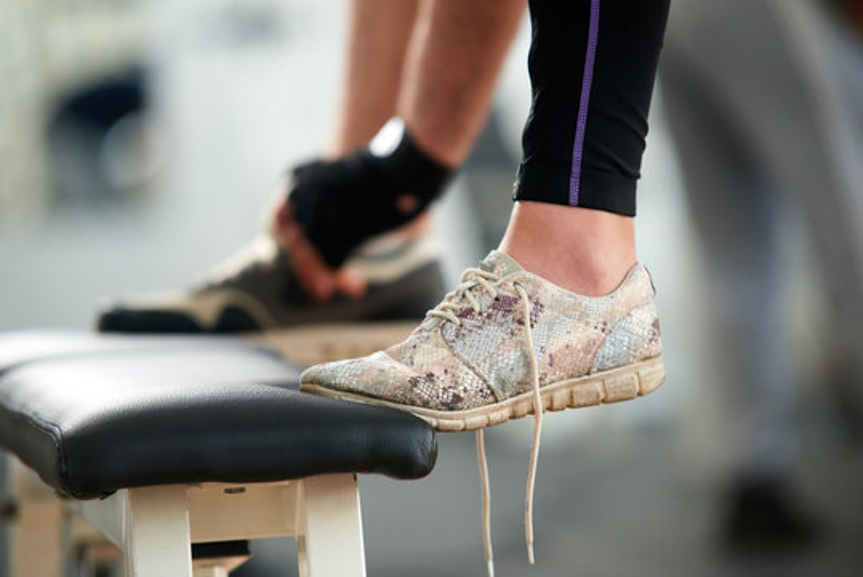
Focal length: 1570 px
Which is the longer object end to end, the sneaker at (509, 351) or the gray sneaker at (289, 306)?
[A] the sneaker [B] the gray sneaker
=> [B]
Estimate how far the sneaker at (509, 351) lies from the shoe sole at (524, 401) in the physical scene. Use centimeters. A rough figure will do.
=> 3 centimetres
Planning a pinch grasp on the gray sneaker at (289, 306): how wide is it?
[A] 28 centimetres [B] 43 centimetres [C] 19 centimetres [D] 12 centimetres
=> [D]
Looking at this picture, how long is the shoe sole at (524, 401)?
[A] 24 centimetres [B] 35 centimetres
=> [A]
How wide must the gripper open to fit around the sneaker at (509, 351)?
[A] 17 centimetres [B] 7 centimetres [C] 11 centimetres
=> [C]
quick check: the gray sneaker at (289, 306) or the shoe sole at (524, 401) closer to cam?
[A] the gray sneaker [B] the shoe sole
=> [B]
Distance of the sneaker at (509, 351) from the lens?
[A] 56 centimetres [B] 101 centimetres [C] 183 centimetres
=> [B]
